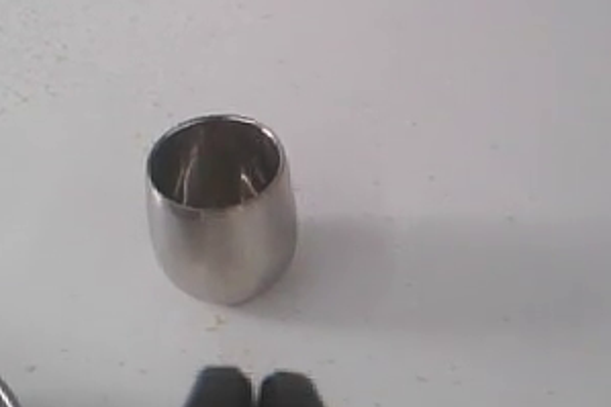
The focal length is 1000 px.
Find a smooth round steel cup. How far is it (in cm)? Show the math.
Location: (223, 221)
Edges: (221, 115), (221, 303)
Apparent span = 303 - 115 = 188 px
Real span: about 9.4 cm
Distance = focal length * real span / apparent span = 1000 * 9.4 / 188 = 50.0 cm
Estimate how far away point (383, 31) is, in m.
0.668
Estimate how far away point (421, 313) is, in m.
0.499
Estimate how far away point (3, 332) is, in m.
0.514
